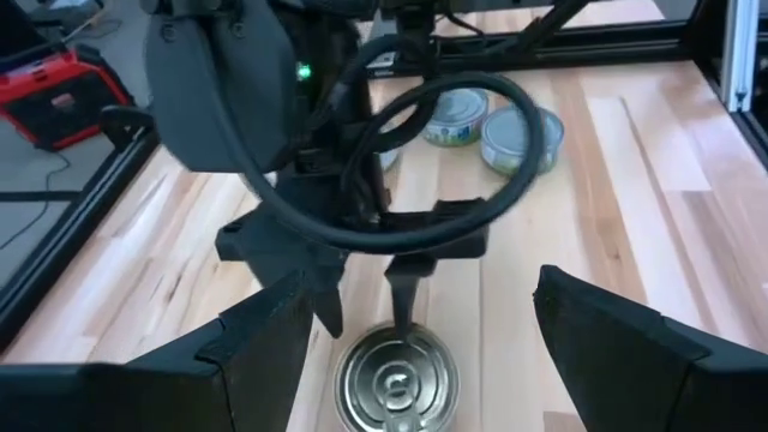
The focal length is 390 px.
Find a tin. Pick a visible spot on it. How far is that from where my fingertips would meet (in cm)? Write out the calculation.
Where the fingertips would meet: at (423, 287), depth ≈ 11.0 cm
Tin: at (396, 389), depth ≈ 26.2 cm
Forward = object depth - fingertip depth = 26.2 - 11.0 = 15.2 cm
Right of the fingertips ≈ -0.4 cm
Down from the fingertips ≈ 9.6 cm
Distance = sqrt(forward^2 + right^2 + down^2) = sqrt(15.2^2 + (-0.4)^2 + 9.6^2) = 18.0 cm
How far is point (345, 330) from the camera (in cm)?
33.9
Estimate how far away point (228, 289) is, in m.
0.383
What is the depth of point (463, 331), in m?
0.324
